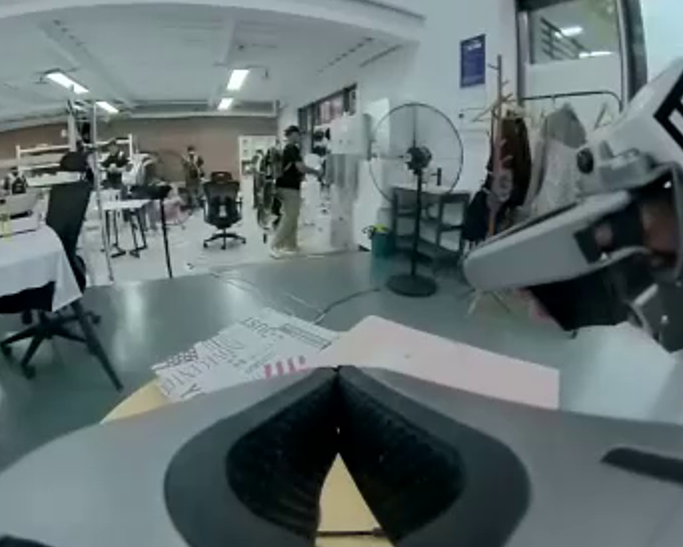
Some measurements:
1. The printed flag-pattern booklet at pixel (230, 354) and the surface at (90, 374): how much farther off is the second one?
about 0.85 m
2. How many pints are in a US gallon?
There are 8 US pints in a US gallon.
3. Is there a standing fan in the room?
Yes, there is.
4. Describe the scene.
A dark gripper points toward printed papers and a pale pink flat sheet in a bright indoor workspace. Behind them are a standing fan, office chairs, tables and a coat rack with clothes. A few people are in the background, including one standing in a dark top and light trousers.
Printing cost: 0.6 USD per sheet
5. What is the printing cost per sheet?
0.6 USD
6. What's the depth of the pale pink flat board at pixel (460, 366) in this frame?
about 0.42 m
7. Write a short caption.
Robot gripper in a busy workspace
